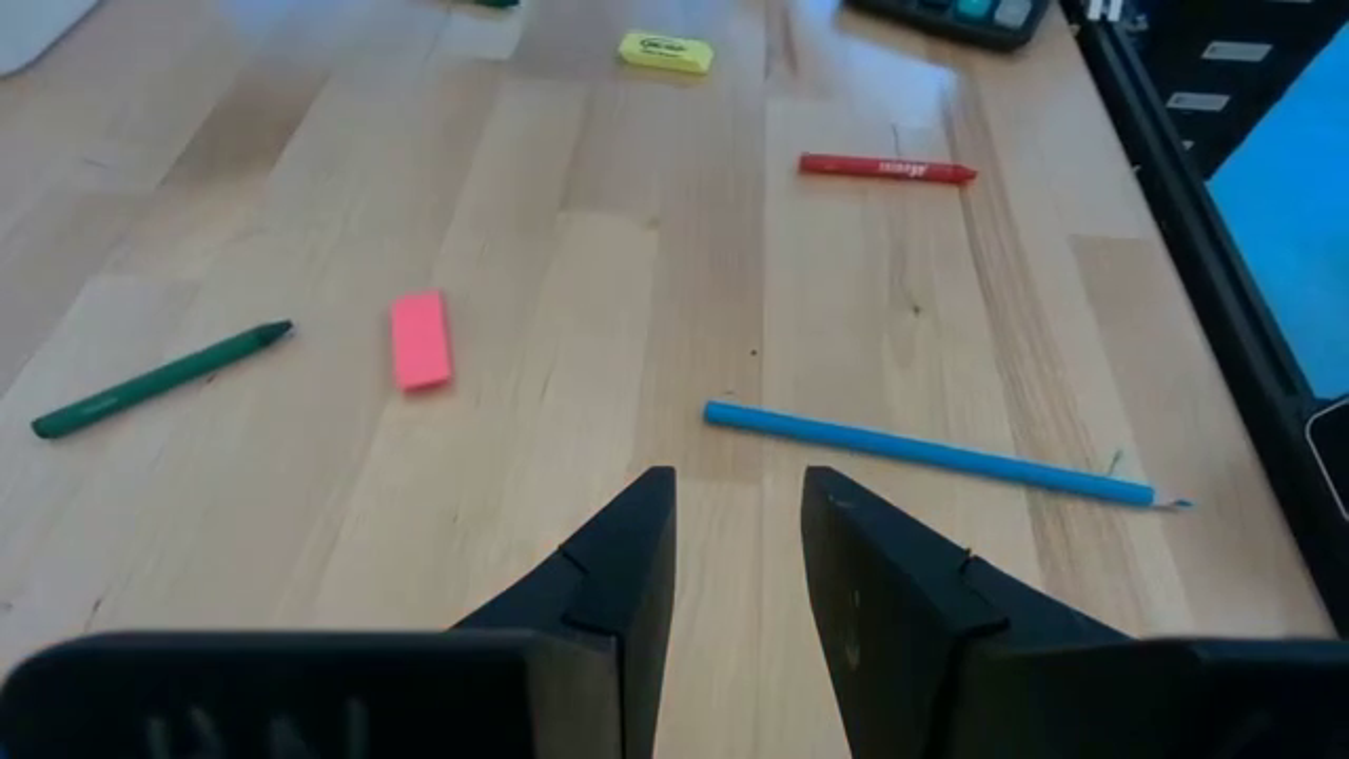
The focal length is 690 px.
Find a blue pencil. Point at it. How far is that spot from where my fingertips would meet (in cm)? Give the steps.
Where the fingertips would meet: at (744, 506), depth ≈ 11.0 cm
Blue pencil: at (926, 456), depth ≈ 24.5 cm
Ahead = object depth - fingertip depth = 24.5 - 11.0 = 13.5 cm
Right of the fingertips ≈ 7.8 cm
Down from the fingertips ≈ 0.6 cm
Straight-line distance = √(ahead² + right² + down²) = √(13.5² + 7.8² + 0.6²) = 15.6 cm
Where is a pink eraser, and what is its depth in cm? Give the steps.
Position in the image: (422, 340)
Edge pixels: (393, 343), (450, 339)
Size in the image = √((450 - 393)² + (343 - 339)²) = 57 px
Actual size ≈ 2.2 cm
Distance from the camera = focal length × actual size / size in the image = 690 × 2.2 / 57 = 26.6 cm
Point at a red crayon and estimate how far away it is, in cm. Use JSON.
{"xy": [886, 167], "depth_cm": 33.1}
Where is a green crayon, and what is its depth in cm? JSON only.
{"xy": [161, 380], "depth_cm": 25.3}
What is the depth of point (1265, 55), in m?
0.519
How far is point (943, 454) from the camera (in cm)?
24.4
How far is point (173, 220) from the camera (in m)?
0.305
